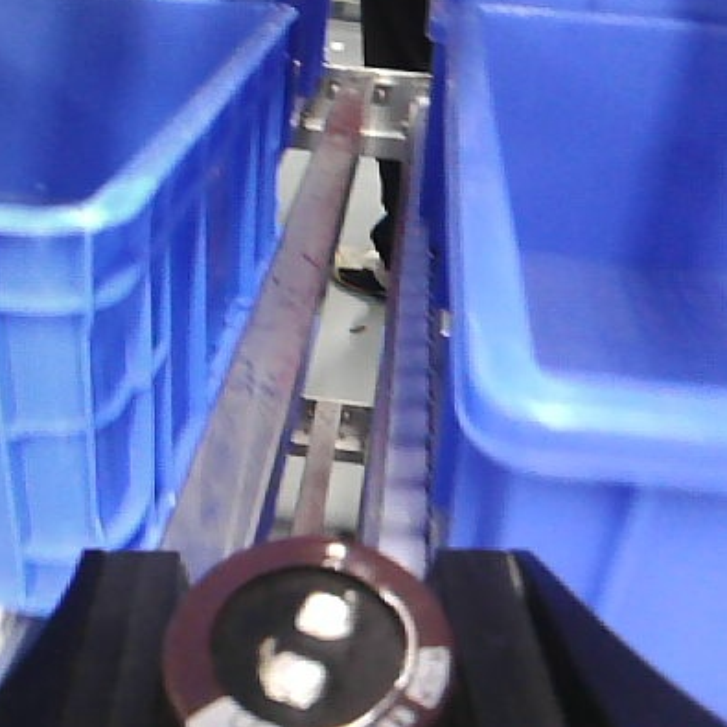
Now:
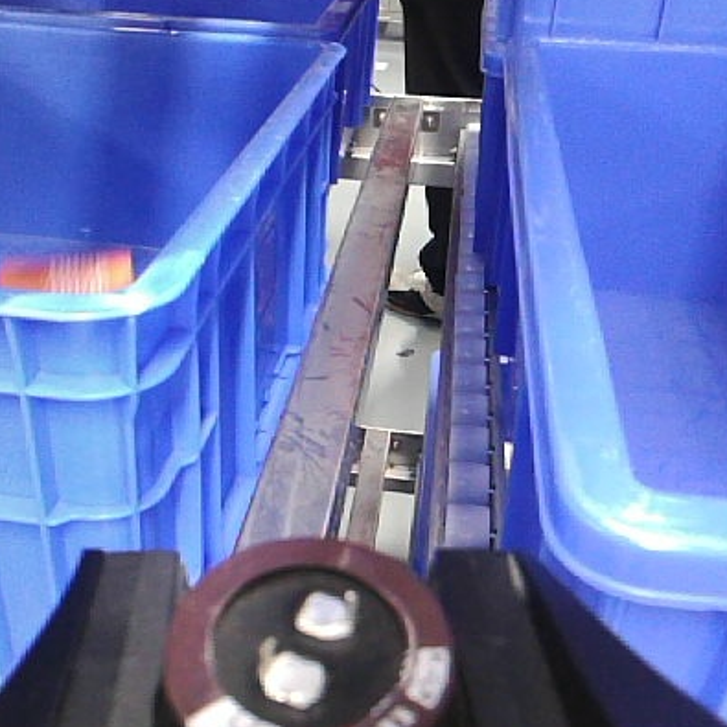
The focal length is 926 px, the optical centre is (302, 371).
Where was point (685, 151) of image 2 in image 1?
[618, 119]
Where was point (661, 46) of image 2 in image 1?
[597, 17]
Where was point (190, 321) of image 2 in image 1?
[143, 248]
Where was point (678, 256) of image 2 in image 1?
[610, 221]
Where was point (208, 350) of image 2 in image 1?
[160, 283]
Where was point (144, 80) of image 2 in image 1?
[99, 36]
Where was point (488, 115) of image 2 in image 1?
[434, 80]
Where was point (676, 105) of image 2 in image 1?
[610, 75]
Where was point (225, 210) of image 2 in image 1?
[178, 147]
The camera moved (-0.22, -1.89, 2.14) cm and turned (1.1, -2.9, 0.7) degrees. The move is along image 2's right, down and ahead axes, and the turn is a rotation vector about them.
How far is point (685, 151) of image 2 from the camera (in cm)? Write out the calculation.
In image 1: (618, 119)
Lens distortion: small
Without the rotation = (618, 119) rotated by (-1.1, 2.9, -0.7) degrees = (666, 129)
Shift in y = 129 - 151 = -22 px
Pixels from centre = 129 - 371 = -242 px
Depth = (focal length × move down - pixels from centre × move ahead) / shift = (926 × (-1.89) - (-242) × 2.14) / (-22) = (-1750.14 - (-517.88)) / (-22) = -1232.26 / (-22) = 56.0 cm
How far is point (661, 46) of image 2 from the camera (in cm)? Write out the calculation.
In image 1: (597, 17)
Lens distortion: small
Without the rotation = (597, 17) rotated by (-1.1, 2.9, -0.7) degrees = (643, 27)
Shift in y = 27 - 46 = -19 px
Pixels from centre = 27 - 371 = -344 px
Depth = (focal length × move down - pixels from centre × move ahead) / shift = (926 × (-1.89) - (-344) × 2.14) / (-19) = (-1750.14 - (-736.16)) / (-19) = -1013.98 / (-19) = 53.4 cm
